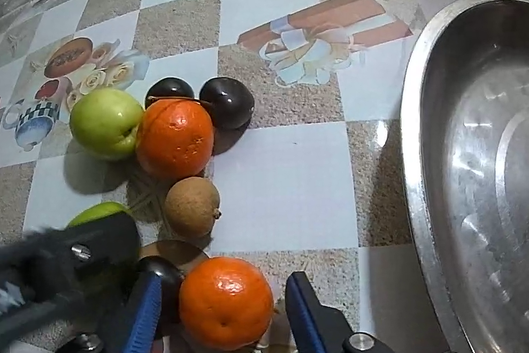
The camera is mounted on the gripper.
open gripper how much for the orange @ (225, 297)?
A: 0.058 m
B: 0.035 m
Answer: B
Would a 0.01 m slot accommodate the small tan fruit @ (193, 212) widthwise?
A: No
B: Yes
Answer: A
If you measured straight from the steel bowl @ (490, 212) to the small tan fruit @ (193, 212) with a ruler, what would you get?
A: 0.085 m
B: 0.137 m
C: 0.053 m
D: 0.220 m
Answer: B
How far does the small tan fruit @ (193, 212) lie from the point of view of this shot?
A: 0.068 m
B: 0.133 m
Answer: B
